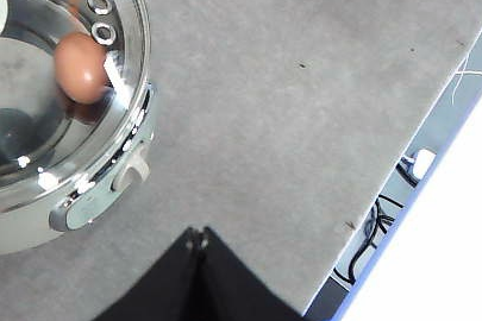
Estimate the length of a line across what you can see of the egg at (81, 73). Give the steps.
Actual size: about 5.8 cm
Edges: (79, 32), (83, 105)
Size in the image = sqrt((83 - 79)^2 + (105 - 32)^2) = 73 px
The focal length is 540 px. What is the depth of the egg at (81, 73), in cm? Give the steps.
Depth = focal length * actual size / size in the image = 540 * 5.8 / 73 = 42.9 cm
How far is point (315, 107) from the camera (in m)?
0.523
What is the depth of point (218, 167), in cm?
48.7
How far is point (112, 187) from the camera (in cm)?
37.4
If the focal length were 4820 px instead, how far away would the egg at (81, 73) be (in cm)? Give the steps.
Depth = focal length * actual size / size in the image = 4820 * 5.8 / 73 = 383.0 cm
